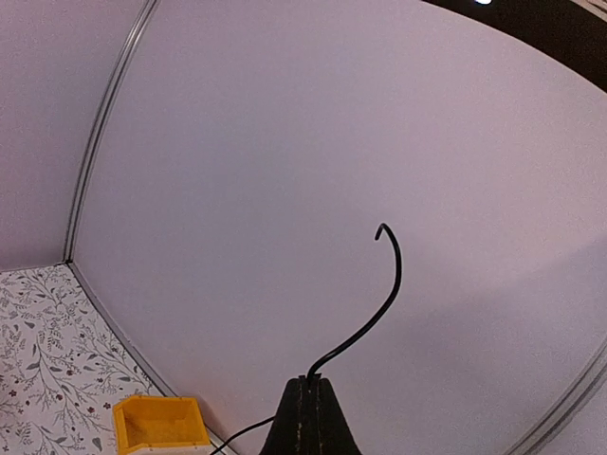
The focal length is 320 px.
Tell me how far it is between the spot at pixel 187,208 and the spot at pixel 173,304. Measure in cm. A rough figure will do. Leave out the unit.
22
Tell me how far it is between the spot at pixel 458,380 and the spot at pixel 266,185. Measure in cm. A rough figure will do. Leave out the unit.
44
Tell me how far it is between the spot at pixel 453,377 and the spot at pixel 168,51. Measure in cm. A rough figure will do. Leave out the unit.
88
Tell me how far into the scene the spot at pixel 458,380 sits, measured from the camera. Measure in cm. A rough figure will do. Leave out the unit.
41
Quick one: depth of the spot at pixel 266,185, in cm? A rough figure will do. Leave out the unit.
54
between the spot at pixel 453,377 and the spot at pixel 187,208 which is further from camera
spot at pixel 187,208
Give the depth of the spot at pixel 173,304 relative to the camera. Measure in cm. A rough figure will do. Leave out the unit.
65
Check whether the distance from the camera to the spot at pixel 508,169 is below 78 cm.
Yes.
